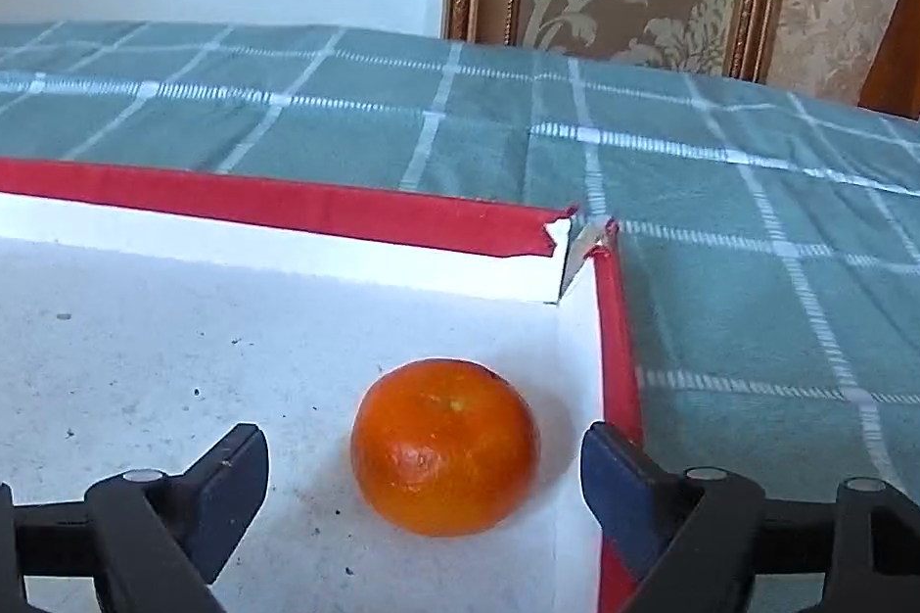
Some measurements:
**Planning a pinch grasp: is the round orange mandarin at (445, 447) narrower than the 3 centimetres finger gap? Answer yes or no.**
no

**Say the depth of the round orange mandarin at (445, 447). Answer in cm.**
16.1 centimetres

